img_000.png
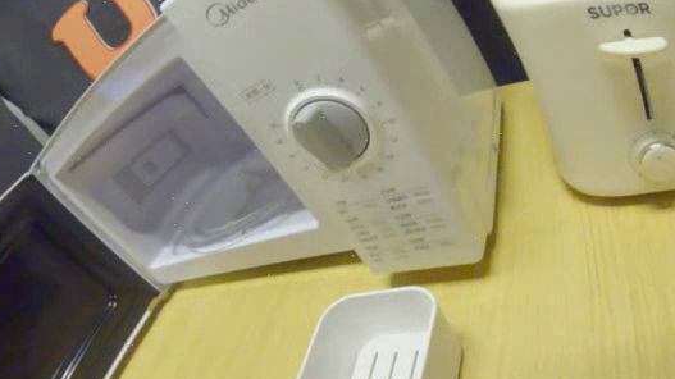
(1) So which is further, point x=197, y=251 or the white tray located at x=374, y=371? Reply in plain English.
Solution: Ranking point x=197, y=251 and the white tray located at x=374, y=371 by depth, the farther comes out as point x=197, y=251.
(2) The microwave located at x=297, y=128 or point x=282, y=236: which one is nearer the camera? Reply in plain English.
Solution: Out of the microwave located at x=297, y=128 and point x=282, y=236, closest to the camera is the microwave located at x=297, y=128.
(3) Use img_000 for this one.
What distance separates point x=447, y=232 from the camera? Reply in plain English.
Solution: The range from the camera to point x=447, y=232 is 9 in.
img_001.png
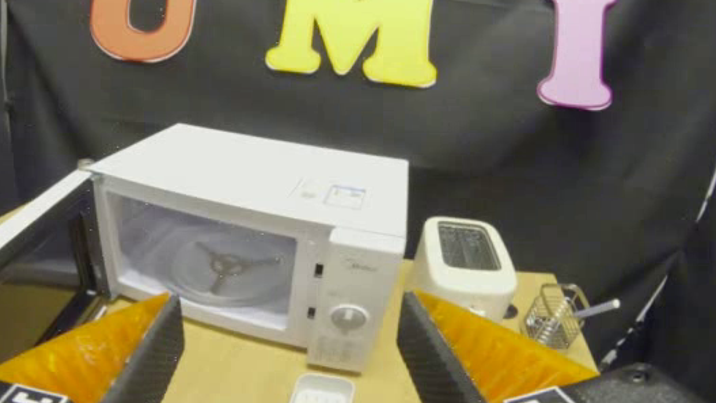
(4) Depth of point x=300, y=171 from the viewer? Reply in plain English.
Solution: In camera coordinates, point x=300, y=171 has a depth of 24 in.
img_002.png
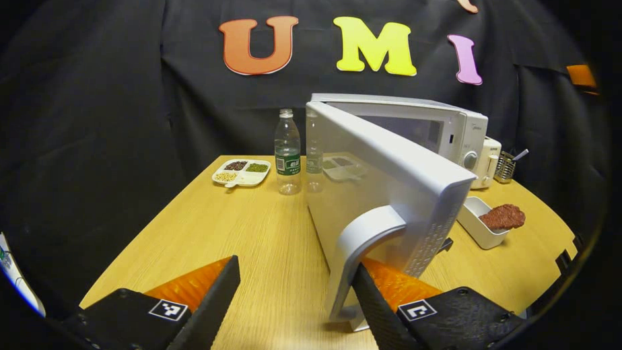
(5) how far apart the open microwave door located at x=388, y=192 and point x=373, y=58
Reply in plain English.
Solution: The segment joining the open microwave door located at x=388, y=192 and point x=373, y=58 has a length of 31 in.
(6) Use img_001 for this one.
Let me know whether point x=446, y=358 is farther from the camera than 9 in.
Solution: no
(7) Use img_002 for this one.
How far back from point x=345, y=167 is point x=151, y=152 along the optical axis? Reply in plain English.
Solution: Taking point x=345, y=167 as the reference, point x=151, y=152 is farther away by 16 in.
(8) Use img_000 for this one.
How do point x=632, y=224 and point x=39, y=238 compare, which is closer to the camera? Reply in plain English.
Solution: Of point x=632, y=224 and point x=39, y=238, nearest the camera position is point x=632, y=224.
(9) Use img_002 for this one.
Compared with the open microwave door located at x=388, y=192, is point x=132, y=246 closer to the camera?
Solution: no
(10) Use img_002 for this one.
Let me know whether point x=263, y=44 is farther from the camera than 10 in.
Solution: yes
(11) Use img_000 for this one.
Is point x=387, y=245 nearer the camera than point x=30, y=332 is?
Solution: yes
